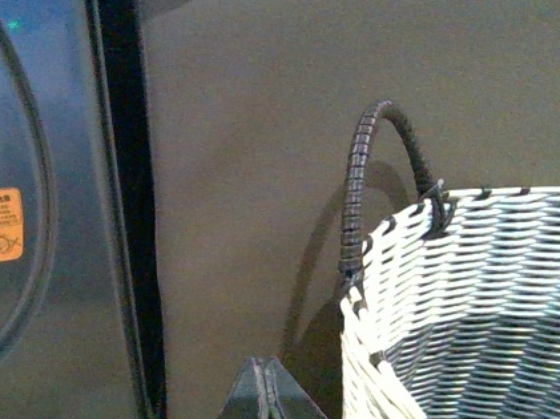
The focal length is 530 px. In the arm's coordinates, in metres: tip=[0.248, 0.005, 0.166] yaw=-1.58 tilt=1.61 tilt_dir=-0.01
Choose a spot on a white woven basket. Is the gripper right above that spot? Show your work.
White woven basket: at (486, 305)
Spot straight below the gripper: (245, 371)
Offset right in the picture ≈ 0.224 m
Offset up in the picture ≈ 0.299 m
Picture right, in the arm's axes = (cos(yaw), sin(yaw)) = (cos(-1.58), sin(-1.58)) = (-0.009, -1.000)
Picture up, in the arm's axes = (-sin(yaw), cos(yaw)) = (1.000, -0.009)
Move = offset right × picture right + offset up × picture up = 0.224 × (-0.009, -1.000) + 0.299 × (1.000, -0.009) = (0.297, -0.227) m
Target = tip + move = (0.248, 0.005) + (0.297, -0.227) = (0.545, -0.222) m
Distance to move = √(0.297² + (-0.227)²) = 0.374 m
Lined up (within 0.02 m)? 0.374 ≥ 0.02, so no
